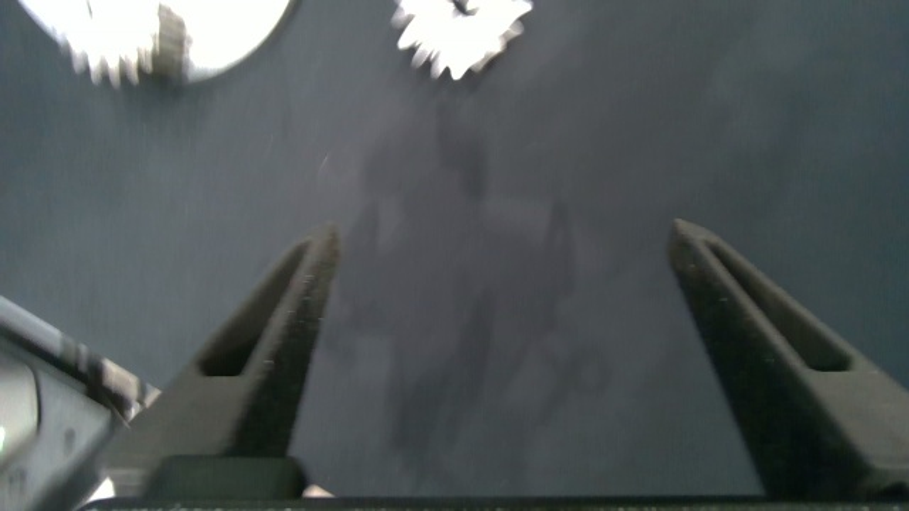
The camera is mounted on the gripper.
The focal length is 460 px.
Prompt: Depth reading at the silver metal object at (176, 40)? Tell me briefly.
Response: The z-distance from the camera to the silver metal object at (176, 40) is 0.202 metres.

